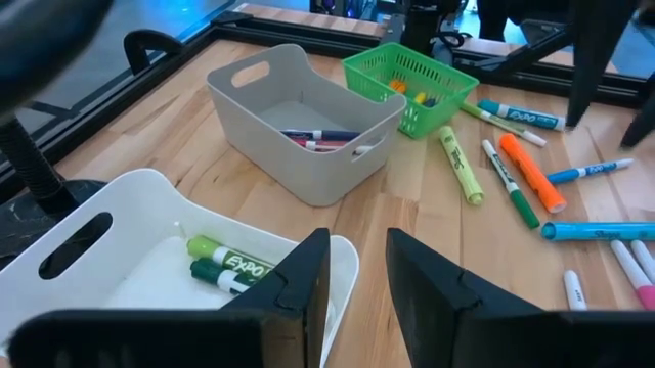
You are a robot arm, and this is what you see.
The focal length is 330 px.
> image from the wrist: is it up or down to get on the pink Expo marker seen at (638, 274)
down
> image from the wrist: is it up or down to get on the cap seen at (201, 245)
down
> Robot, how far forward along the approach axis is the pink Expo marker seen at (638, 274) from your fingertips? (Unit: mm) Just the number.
153
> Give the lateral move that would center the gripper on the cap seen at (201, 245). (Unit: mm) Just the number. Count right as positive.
-121
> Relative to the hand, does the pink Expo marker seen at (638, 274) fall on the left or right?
right
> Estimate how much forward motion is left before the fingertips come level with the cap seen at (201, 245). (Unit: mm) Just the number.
154
